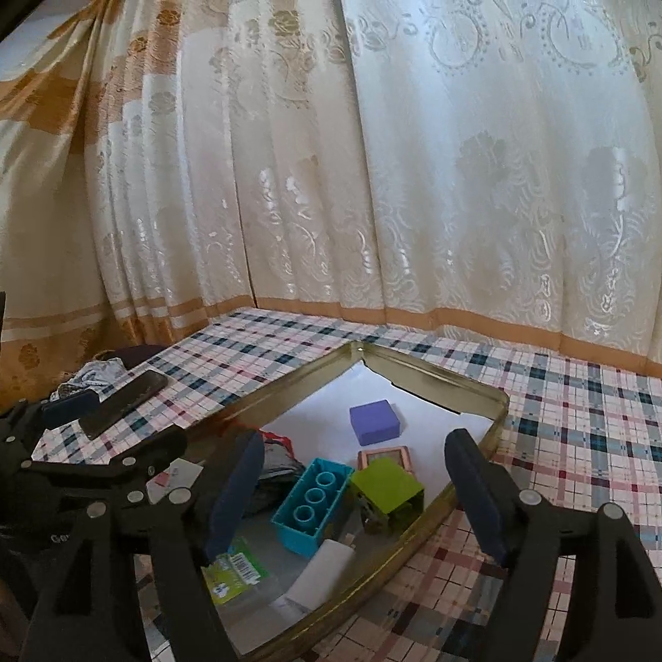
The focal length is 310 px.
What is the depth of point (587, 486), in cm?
19.9
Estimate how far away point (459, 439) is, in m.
0.103
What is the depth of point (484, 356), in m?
0.407
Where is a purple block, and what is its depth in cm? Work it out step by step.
Pixel: (376, 423)
Edge pixels: (352, 428), (396, 417)
Span in the image = sqrt((396 - 352)^2 + (428 - 417)^2) = 45 px
True span: about 4.2 cm
Depth = focal length * true span / span in the image = 310 * 4.2 / 45 = 28.9 cm
